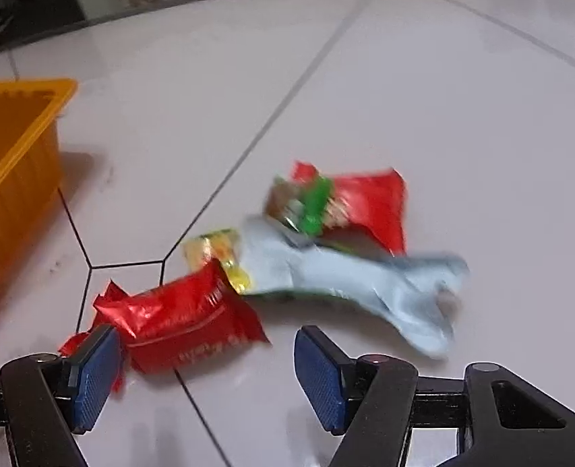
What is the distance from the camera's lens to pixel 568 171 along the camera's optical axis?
0.276m

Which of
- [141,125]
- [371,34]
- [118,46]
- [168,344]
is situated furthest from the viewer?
[118,46]

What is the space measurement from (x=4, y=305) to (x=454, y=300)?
252 millimetres

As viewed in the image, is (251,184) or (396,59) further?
(396,59)

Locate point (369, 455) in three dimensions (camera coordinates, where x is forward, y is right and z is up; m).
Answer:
(0.067, 0.013, -0.032)

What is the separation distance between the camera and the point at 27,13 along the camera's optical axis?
8.325 feet

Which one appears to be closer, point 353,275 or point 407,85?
point 353,275

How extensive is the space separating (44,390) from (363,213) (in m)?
0.191

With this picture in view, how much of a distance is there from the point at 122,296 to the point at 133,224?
7.1 cm

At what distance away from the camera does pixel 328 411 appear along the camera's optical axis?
0.106 metres

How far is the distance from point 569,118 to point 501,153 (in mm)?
71

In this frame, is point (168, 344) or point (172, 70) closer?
point (168, 344)

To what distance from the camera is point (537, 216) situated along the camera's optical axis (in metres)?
0.258

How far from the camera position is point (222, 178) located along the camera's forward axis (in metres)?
0.310

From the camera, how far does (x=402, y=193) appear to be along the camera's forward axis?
0.854ft

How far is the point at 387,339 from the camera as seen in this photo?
8.96 inches

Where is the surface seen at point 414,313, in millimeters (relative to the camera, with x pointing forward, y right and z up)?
(210, 55, -34)

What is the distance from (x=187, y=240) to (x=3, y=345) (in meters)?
0.123

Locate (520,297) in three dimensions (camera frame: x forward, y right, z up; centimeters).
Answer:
(23.0, 11.6, -3.2)

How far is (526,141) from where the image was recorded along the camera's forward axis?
0.970ft

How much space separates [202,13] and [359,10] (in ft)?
0.524

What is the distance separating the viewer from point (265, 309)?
9.71 inches

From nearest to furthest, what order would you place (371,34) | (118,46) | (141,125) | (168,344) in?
(168,344) → (141,125) → (371,34) → (118,46)
